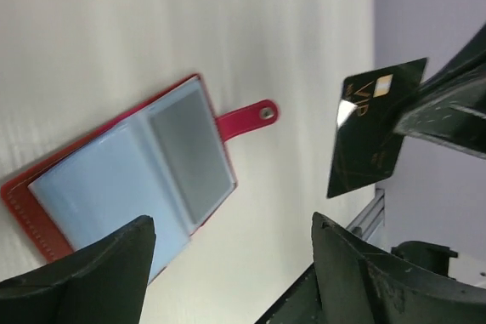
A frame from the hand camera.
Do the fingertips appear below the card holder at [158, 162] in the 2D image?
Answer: Yes.
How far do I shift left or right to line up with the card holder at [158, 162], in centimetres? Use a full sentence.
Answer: The left/right gap between the gripper fingers and the card holder at [158, 162] measures 4.8 cm left.
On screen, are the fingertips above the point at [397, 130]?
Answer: No.
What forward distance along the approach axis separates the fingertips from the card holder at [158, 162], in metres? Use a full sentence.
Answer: Counting only the direction the gripper points, the card holder at [158, 162] is ahead of the jaw tips by 0.066 m.
